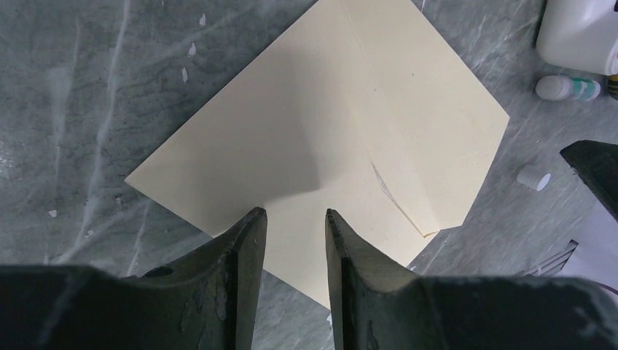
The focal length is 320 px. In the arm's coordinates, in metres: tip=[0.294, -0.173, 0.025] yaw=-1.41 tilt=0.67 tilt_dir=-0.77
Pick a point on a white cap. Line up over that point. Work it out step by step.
White cap: at (533, 178)
Going straight down, the gripper lands at: (279, 198)
Gap right in the image ≈ 0.266 m
Gap up in the image ≈ -0.057 m, ignoring height (the point only appears above the landing spot because of the viewpoint)
Image right, in the arm's axes = (cos(yaw), sin(yaw)) = (cos(-1.41), sin(-1.41)) = (0.160, -0.987)
Image up, in the arm's axes = (-sin(yaw), cos(yaw)) = (0.987, 0.160)
Move = gap right × image right + gap up × image up = 0.266 × (0.160, -0.987) + (-0.057) × (0.987, 0.160) = (-0.014, -0.272) m
Goal = tip + move = (0.294, -0.173) + (-0.014, -0.272) = (0.280, -0.445) m
Distance to move = √((-0.014)² + (-0.272)²) = 0.272 m
Lined up before moving (within 0.02 m)? 0.272 ≥ 0.02, so no
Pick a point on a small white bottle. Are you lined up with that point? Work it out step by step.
Small white bottle: at (559, 87)
Going straight down, the gripper lands at: (279, 198)
Gap right in the image ≈ 0.227 m
Gap up in the image ≈ 0.035 m
Image right, in the arm's axes = (cos(yaw), sin(yaw)) = (cos(-1.41), sin(-1.41)) = (0.160, -0.987)
Image up, in the arm's axes = (-sin(yaw), cos(yaw)) = (0.987, 0.160)
Move = gap right × image right + gap up × image up = 0.227 × (0.160, -0.987) + 0.035 × (0.987, 0.160) = (0.071, -0.218) m
Goal = tip + move = (0.294, -0.173) + (0.071, -0.218) = (0.365, -0.391) m
Distance to move = √(0.071² + (-0.218)²) = 0.229 m
Lined up (within 0.02 m)? 0.229 ≥ 0.02, so no
